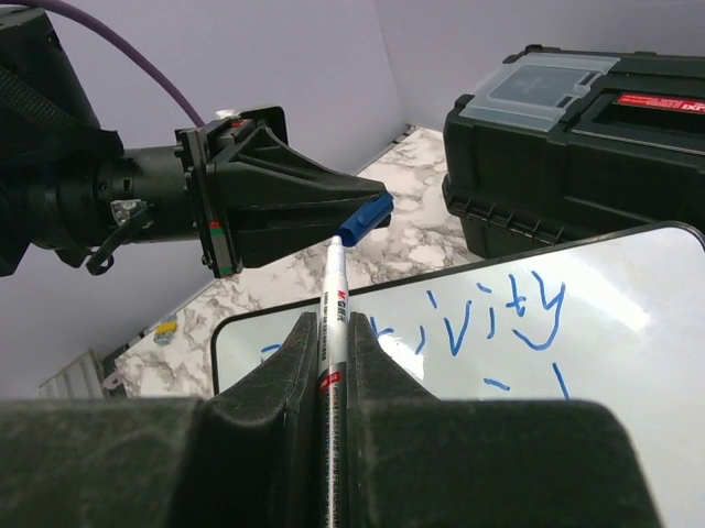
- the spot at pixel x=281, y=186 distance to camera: 21.1 centimetres.
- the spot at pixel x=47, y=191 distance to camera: 22.9 centimetres.
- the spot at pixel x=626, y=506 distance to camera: 3.1 centimetres.
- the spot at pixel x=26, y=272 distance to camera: 61.9 centimetres.
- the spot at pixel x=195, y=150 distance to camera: 20.7 centimetres.
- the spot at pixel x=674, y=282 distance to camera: 32.1 centimetres.
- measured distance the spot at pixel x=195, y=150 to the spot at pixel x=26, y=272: 57.8 centimetres.
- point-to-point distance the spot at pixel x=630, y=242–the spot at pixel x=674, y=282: 4.2 centimetres.
